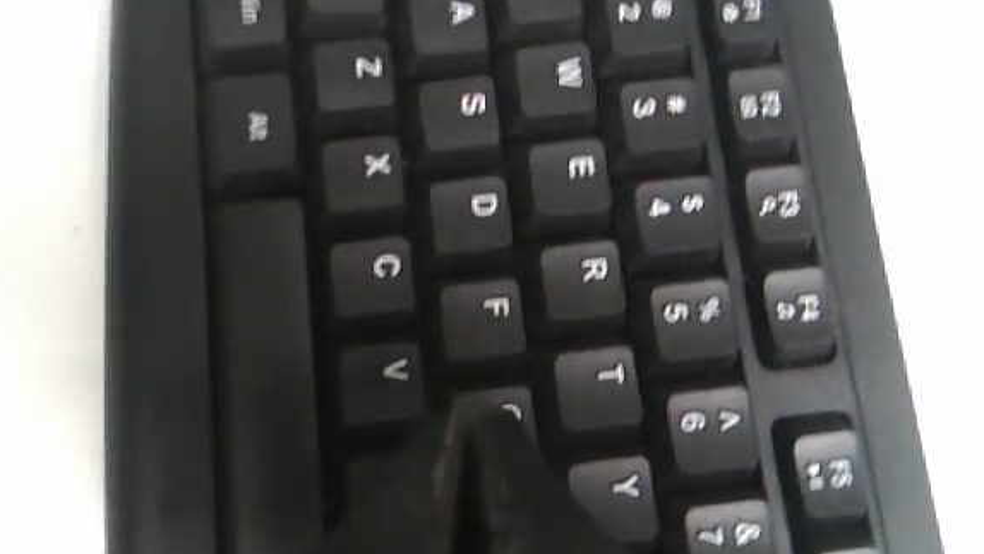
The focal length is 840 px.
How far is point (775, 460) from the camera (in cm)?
15.0
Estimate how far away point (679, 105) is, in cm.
16.0
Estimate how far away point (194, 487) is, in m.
0.147
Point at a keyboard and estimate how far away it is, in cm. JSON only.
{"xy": [470, 156], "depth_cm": 15.8}
